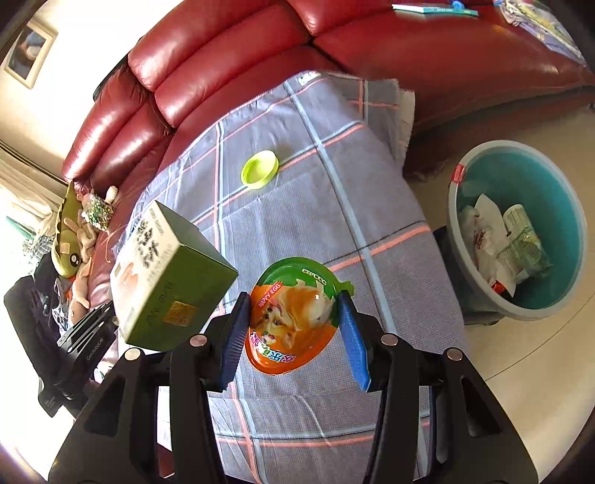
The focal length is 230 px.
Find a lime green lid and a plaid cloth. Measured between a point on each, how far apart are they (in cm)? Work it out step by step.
Lime green lid: at (260, 169), depth ≈ 30.1 cm
Plaid cloth: at (335, 209), depth ≈ 22.6 cm
Difference in the image plane ≈ 10.8 cm
Depth difference = 30.1 − 22.6 = 7.5 cm
Straight-line distance = √(difference in the image plane² + depth difference²) = √(10.8² + 7.5²) = 13.1 cm
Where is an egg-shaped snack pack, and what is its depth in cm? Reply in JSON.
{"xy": [294, 313], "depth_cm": 10.4}
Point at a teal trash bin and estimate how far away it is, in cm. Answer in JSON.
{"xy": [483, 283], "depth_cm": 17.0}
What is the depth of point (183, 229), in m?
0.163
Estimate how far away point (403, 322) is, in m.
0.159
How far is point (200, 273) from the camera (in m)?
0.148
